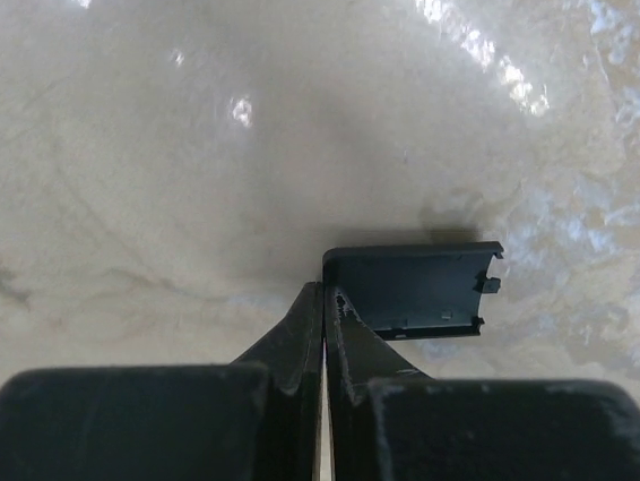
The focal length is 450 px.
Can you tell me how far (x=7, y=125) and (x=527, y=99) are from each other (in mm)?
151

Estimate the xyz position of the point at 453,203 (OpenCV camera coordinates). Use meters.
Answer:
(0.043, -0.012, 0.142)

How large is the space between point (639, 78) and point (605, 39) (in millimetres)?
17

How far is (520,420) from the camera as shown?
3.1 centimetres

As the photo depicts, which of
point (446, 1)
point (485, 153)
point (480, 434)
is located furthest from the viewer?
point (485, 153)

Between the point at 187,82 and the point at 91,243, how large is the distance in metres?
0.065

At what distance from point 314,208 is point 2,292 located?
0.116 metres

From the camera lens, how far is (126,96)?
0.126m

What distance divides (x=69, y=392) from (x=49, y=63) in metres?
0.120

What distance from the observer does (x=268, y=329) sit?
16.8 centimetres

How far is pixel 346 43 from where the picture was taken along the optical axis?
0.119 meters

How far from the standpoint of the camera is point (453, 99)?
12.6 cm

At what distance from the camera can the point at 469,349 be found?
174 millimetres

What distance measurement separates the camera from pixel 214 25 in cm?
11.7

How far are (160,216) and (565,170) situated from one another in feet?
0.426

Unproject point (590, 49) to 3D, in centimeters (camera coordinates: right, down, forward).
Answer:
(7.4, -5.3, 11.9)

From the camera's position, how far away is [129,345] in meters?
0.172

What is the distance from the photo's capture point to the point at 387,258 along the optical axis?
0.469 ft

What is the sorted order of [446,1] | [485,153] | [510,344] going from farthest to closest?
[510,344], [485,153], [446,1]

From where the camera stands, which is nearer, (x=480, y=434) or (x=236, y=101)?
(x=480, y=434)

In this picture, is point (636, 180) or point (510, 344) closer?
point (636, 180)

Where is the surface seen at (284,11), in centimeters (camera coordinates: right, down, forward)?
(-0.9, -6.0, 11.5)

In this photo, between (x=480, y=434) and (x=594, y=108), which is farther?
(x=594, y=108)
